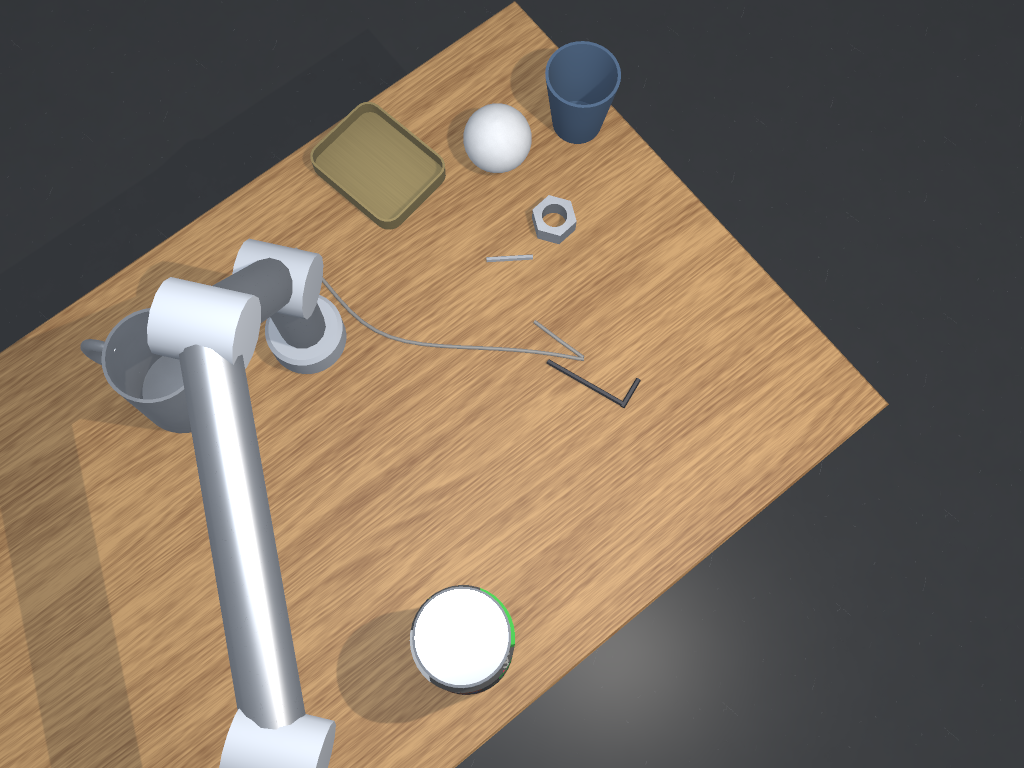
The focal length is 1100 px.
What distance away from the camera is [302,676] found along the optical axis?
3.154 ft

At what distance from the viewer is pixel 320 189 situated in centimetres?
109.4

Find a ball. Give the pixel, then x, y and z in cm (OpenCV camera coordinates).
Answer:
[497, 138], at (-1.4, -23.2, 104.2)

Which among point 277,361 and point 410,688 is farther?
point 277,361

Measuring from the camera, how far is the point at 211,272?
42.05 inches

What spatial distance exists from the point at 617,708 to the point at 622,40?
113.7 cm

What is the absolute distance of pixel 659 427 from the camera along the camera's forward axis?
1028 mm

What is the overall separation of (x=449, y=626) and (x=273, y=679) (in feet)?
0.558

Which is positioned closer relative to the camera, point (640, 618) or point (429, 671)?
point (429, 671)

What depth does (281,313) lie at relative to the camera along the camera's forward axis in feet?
2.965

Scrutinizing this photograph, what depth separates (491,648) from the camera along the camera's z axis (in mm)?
829

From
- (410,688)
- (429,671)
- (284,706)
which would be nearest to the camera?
(284,706)

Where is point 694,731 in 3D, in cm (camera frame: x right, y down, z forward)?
(26.9, 51.2, 162.2)

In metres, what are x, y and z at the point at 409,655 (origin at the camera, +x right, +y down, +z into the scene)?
(-0.090, 0.238, 0.967)

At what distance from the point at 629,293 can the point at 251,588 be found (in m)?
0.506

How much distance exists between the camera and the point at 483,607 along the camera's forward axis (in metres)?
0.838

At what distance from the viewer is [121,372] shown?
0.973 m

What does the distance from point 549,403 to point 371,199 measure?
0.271m
